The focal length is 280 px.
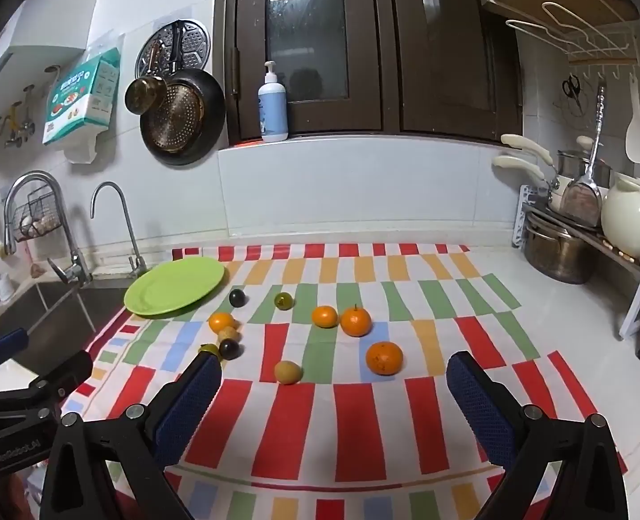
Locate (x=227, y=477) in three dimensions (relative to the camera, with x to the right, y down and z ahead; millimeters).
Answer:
(-85, 192, 177)

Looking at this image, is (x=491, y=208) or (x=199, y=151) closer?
(x=199, y=151)

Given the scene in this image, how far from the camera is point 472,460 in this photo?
0.169 meters

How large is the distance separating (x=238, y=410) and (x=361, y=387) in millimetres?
136

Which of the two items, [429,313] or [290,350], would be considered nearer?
[290,350]

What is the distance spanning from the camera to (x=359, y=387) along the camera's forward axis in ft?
0.898

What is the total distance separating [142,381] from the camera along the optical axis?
279 millimetres

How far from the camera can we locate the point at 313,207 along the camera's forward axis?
1.954 ft

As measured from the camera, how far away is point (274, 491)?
168 millimetres

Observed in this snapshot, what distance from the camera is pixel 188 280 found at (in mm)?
512

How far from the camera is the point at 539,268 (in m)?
0.462

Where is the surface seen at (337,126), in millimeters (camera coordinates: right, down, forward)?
(37, -307, 578)

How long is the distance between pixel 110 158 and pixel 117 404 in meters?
0.624

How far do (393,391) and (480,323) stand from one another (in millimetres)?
184

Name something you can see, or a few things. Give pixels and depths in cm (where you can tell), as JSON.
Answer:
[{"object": "striped cloth", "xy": [352, 415], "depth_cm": 24.0}, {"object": "green plate", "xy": [174, 286], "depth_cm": 49.9}, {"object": "cream jug", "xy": [635, 219]}]

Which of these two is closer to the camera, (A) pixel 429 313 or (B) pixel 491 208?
(A) pixel 429 313

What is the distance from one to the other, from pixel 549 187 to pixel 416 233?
1.134 feet

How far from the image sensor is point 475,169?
0.534 m
